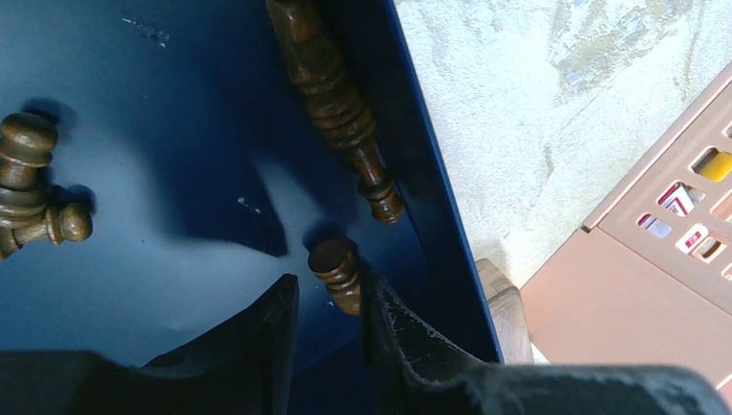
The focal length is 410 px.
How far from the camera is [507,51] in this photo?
0.495ft

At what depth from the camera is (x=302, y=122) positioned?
5.19 inches

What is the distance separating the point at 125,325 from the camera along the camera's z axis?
0.475 feet

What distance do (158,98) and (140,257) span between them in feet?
0.180

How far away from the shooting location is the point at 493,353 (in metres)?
0.145

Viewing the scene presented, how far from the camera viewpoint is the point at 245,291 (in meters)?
0.158

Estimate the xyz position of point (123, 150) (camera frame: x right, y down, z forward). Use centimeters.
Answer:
(-6.9, -1.6, 11.5)

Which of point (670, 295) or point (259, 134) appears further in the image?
point (670, 295)

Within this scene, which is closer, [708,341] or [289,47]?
[289,47]

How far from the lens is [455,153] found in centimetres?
16.6

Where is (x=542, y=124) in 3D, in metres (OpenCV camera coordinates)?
(0.075, -0.035, 0.177)

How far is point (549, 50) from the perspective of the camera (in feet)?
0.519

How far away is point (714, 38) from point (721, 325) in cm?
12.7

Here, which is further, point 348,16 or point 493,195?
point 493,195

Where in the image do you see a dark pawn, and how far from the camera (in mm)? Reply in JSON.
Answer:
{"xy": [338, 262], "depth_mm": 149}

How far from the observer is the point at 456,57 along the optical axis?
0.473 ft

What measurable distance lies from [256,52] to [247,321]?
0.240 ft

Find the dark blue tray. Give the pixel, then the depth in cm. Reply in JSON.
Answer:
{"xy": [135, 95], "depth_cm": 11.0}
